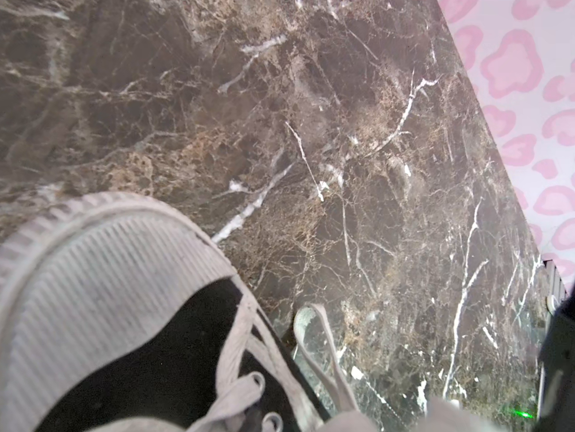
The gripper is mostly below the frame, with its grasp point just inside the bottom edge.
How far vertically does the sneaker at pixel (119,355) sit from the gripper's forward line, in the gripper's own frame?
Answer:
22mm up
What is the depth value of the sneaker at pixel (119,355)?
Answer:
91mm
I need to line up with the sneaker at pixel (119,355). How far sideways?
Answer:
53mm to the left
